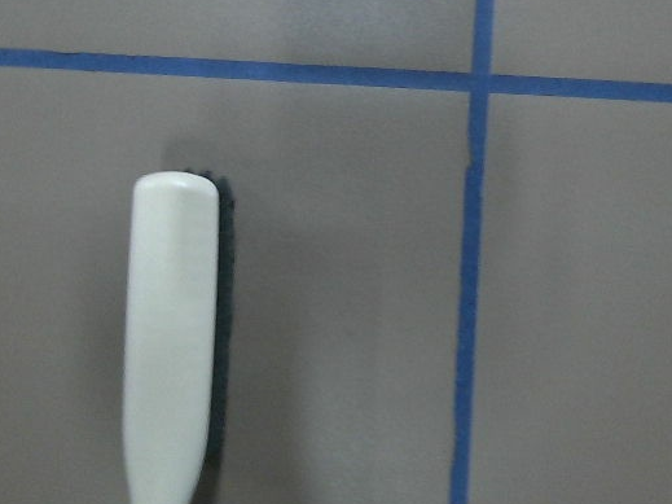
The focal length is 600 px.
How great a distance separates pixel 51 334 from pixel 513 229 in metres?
0.252

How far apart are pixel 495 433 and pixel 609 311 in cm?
8.6

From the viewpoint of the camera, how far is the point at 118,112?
1.034ft

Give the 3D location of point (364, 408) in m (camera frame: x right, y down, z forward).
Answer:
(0.015, 0.082, 0.319)

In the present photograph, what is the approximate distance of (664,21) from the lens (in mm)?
307

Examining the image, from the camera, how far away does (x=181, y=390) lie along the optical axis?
0.932 feet

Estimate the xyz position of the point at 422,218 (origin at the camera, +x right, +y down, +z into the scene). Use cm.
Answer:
(4.5, -1.8, 31.4)

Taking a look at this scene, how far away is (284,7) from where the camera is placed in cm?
31.1

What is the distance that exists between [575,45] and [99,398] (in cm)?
31.2

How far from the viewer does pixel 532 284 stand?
12.37 inches

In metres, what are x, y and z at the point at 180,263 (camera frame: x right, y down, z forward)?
(-0.073, 0.005, 0.281)

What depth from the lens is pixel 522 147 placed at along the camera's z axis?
31.2cm

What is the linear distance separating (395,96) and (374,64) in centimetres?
2.0

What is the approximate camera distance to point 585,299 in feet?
1.030

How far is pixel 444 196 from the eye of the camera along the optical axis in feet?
1.028

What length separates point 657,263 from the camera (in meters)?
0.313

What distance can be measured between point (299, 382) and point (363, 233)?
86 millimetres

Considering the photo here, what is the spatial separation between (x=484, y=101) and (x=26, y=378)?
28.5cm
